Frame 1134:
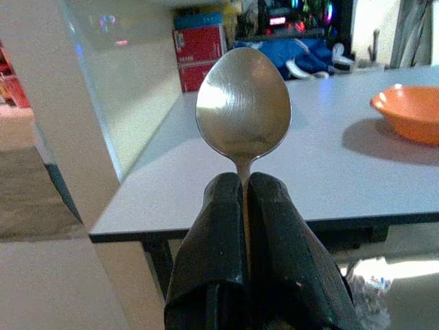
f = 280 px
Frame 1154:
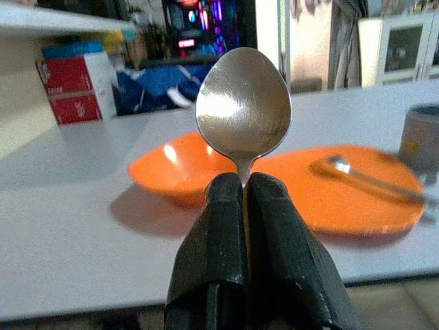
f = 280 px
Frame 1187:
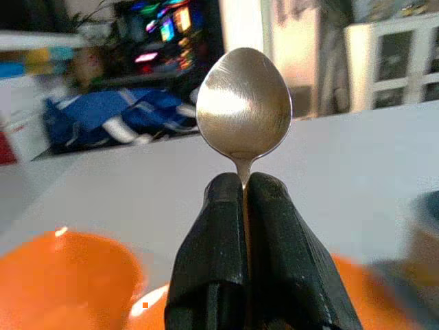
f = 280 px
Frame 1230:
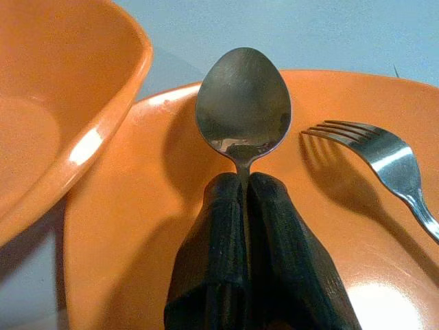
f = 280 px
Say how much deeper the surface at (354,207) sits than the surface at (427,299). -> Estimated 0.023 metres.
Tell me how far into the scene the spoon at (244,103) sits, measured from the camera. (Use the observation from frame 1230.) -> Roughly 0.126 metres from the viewpoint.
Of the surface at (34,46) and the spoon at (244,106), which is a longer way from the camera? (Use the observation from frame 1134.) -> The surface at (34,46), by depth.
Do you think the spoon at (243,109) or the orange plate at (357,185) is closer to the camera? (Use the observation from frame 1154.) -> The spoon.
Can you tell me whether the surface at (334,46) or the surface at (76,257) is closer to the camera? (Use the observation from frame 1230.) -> The surface at (76,257), I think.
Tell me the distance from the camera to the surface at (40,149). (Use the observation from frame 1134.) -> 0.424 metres.
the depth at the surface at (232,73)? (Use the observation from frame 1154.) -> It's 0.137 metres away.
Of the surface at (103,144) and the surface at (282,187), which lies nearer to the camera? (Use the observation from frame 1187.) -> It looks like the surface at (282,187) is nearer.
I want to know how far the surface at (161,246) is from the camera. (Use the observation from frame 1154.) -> Estimated at 0.321 metres.
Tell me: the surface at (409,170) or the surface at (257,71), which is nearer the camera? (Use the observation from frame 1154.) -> I'd say the surface at (257,71).
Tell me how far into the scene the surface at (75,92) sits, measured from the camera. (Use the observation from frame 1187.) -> Somewhere near 0.968 metres.
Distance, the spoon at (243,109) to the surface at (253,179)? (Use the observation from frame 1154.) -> Roughly 0.047 metres.
